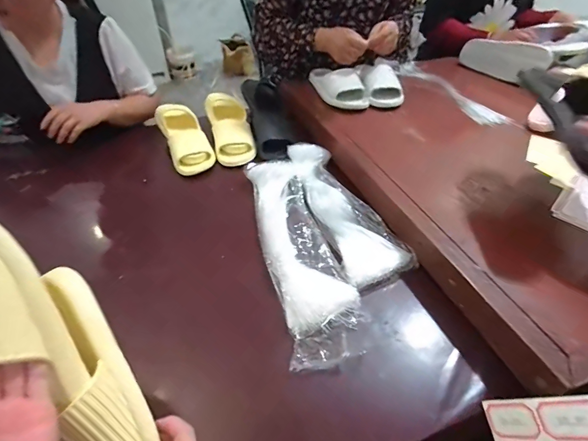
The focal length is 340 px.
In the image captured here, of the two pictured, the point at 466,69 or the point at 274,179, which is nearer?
the point at 274,179

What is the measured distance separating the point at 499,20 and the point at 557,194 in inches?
35.64

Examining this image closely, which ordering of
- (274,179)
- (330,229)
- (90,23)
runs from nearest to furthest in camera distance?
(330,229) → (274,179) → (90,23)

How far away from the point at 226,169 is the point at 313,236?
0.348 meters

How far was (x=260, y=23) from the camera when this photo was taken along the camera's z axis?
3.379 ft

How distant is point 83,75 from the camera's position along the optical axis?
3.009ft

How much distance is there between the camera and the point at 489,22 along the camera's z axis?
1.244m

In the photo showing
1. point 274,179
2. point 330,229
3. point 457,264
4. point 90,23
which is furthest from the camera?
point 90,23

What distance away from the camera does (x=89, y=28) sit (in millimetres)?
885

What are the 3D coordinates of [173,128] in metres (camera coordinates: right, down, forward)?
(-0.327, -0.250, 0.904)

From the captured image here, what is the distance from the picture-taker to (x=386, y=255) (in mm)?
624

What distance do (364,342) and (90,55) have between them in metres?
1.007

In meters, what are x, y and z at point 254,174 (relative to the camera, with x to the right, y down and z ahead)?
(-0.094, -0.107, 0.785)

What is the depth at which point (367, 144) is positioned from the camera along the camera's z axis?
822mm

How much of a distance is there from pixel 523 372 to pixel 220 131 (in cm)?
79.8

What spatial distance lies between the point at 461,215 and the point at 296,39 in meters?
0.710

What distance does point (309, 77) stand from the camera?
1.082 m

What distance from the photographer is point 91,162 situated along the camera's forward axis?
3.037 ft

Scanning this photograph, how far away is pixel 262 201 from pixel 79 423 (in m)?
0.499

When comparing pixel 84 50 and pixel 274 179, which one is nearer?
pixel 274 179

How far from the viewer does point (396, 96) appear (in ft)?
3.111

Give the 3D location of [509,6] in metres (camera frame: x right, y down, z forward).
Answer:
(0.774, -0.770, 1.234)
